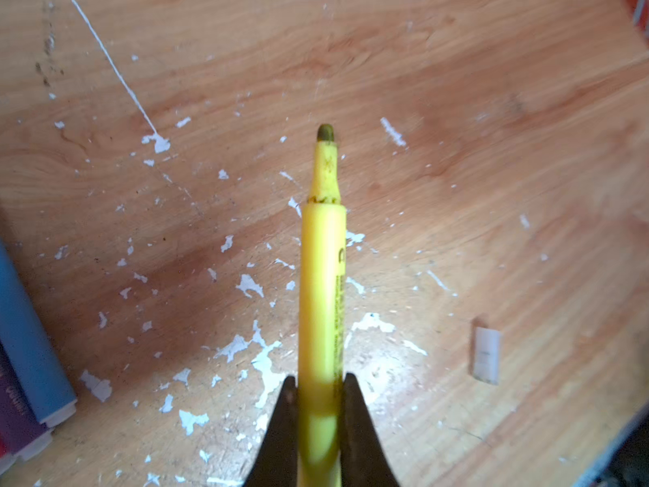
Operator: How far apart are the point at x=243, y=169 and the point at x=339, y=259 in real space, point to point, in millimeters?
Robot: roughly 129 millimetres
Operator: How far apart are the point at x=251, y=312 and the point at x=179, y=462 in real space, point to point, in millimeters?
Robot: roughly 87 millimetres
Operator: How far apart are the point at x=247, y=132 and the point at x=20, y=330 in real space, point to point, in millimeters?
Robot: roughly 165 millimetres
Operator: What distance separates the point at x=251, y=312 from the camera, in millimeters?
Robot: roughly 179 millimetres
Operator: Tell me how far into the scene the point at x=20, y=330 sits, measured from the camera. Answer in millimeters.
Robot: roughly 138 millimetres
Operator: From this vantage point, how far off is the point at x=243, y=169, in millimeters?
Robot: roughly 189 millimetres
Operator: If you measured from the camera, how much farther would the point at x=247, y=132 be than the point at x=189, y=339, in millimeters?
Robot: roughly 26 millimetres
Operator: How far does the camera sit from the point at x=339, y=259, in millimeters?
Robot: roughly 89 millimetres
